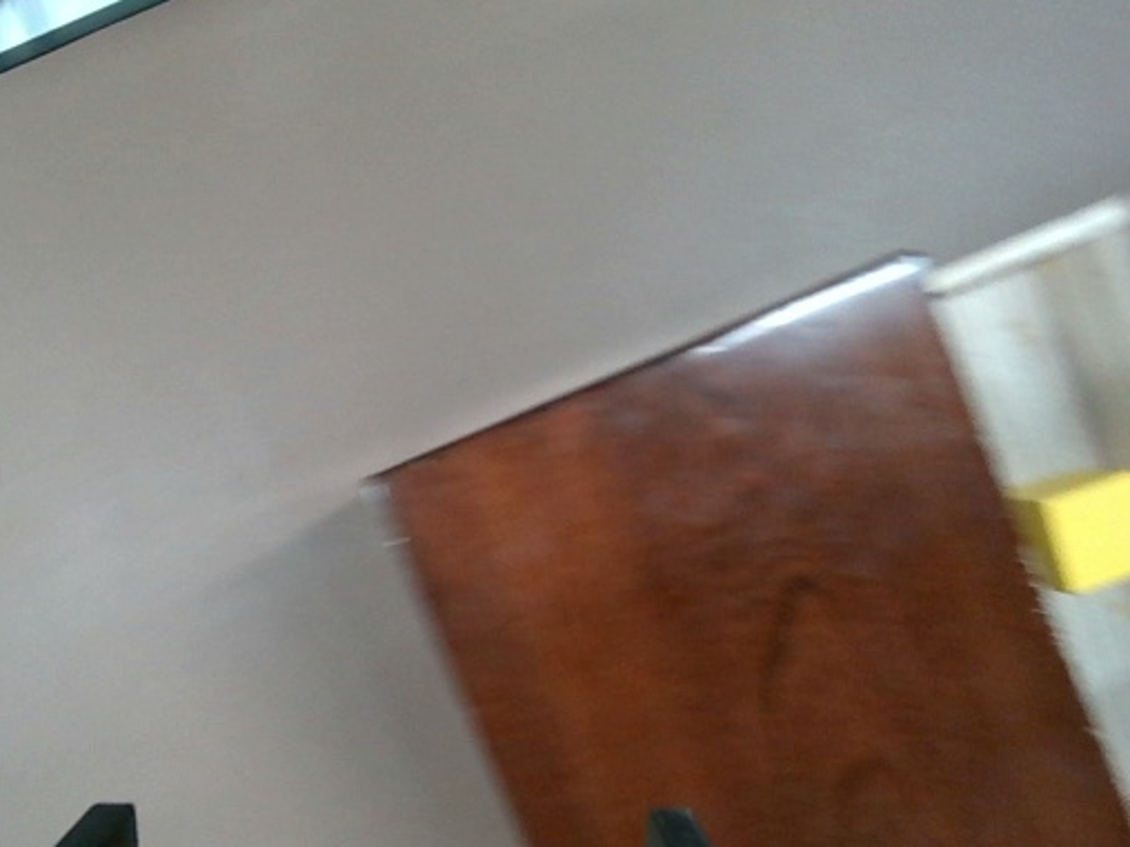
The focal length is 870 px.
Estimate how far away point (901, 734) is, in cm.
38.4
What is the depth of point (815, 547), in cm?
37.9
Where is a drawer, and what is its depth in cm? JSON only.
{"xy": [1062, 319], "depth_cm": 56.5}
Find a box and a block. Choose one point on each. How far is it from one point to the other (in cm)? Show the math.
Box: at (775, 654), depth ~ 38.3 cm
Block: at (1088, 532), depth ~ 42.0 cm
Offset in the image plane ~ 17.8 cm
Depth offset = 42.0 - 38.3 = 3.7 cm
Distance = sqrt(offset in the image plane**2 + depth offset**2) = sqrt(17.8**2 + 3.7**2) = 18.2 cm
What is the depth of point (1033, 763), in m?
0.385
